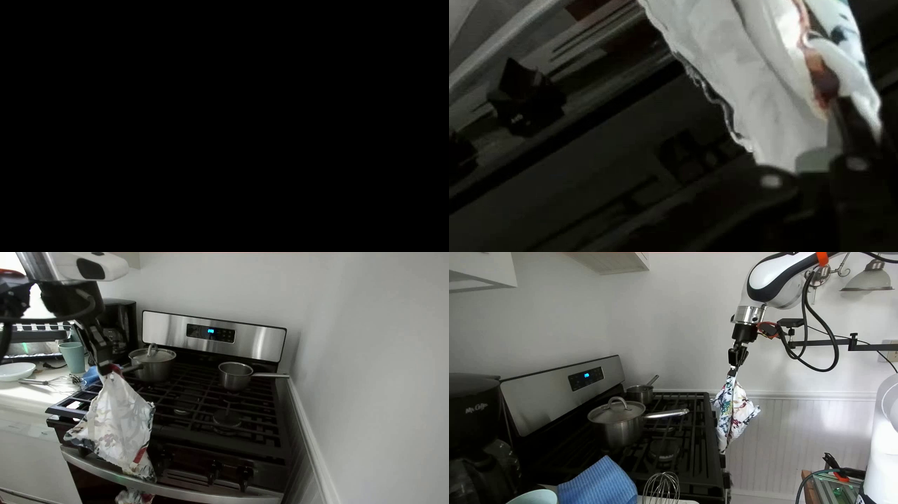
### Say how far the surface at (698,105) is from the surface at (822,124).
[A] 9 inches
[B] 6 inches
[A] 9 inches

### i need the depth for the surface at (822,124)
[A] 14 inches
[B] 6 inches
[B] 6 inches

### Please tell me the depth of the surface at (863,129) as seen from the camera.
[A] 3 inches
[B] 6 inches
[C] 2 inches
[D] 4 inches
[B] 6 inches

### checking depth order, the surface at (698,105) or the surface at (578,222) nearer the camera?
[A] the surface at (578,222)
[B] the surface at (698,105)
[B] the surface at (698,105)

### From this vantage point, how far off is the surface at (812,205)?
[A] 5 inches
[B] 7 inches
[A] 5 inches

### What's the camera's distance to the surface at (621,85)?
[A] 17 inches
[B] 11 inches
[A] 17 inches

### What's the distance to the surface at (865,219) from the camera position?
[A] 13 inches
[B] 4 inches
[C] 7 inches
[B] 4 inches

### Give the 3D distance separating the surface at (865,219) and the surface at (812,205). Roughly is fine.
1 inch

